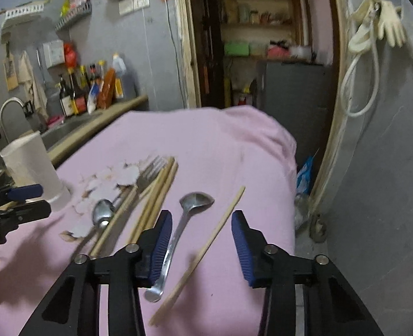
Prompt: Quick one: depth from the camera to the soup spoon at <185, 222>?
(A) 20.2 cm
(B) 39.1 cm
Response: (A) 20.2 cm

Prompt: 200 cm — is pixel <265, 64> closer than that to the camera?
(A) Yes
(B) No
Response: (A) Yes

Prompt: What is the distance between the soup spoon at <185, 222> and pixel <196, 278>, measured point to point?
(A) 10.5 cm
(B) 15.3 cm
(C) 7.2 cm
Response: (C) 7.2 cm

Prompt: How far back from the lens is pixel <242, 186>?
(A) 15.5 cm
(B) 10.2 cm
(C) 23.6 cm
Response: (C) 23.6 cm

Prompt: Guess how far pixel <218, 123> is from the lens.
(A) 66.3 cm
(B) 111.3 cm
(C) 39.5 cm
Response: (C) 39.5 cm

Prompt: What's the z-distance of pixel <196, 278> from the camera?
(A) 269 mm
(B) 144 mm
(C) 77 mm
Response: (B) 144 mm

